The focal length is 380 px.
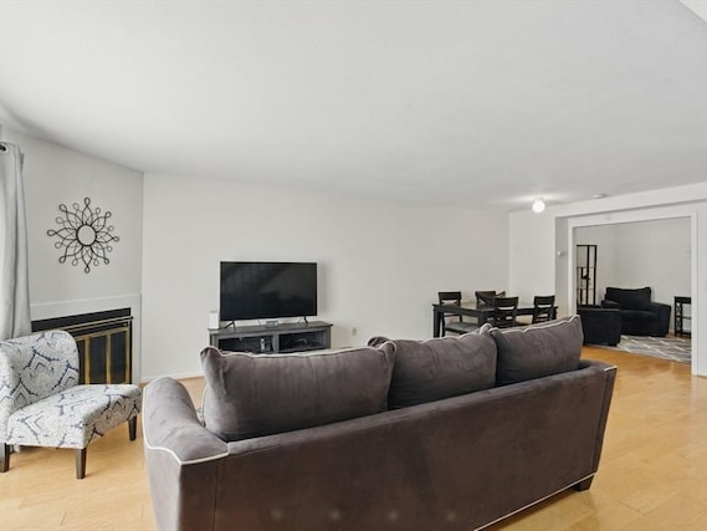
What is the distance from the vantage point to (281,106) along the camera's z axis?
2375 millimetres

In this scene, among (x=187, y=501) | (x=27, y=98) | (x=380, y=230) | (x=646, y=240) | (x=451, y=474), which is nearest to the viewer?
(x=187, y=501)

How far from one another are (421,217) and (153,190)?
377 cm

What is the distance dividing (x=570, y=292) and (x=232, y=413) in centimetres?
651

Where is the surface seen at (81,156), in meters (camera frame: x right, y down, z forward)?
(-2.46, -0.99, 3.38)

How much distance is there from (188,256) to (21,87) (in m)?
2.38

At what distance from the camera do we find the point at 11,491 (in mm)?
2132

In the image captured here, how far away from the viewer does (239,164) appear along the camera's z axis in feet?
12.3

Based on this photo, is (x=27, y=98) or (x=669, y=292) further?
(x=669, y=292)

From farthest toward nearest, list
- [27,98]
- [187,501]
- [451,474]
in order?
[27,98] → [451,474] → [187,501]

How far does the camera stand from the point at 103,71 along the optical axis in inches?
75.9

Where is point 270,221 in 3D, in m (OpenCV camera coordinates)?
(-1.05, -0.55, 4.78)

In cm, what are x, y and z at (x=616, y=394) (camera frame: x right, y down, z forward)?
(265, 130, 393)

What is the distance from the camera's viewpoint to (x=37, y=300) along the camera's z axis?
9.76ft

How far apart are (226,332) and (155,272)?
102 centimetres

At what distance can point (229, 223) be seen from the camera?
4537mm

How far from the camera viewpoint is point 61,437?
87.8 inches

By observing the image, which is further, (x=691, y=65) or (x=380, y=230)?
(x=380, y=230)

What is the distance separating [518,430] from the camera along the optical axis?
1842mm

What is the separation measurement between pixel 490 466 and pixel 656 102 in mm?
2310

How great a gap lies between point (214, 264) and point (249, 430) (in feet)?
11.3

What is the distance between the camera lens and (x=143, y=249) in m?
4.09

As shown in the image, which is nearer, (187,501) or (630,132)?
(187,501)
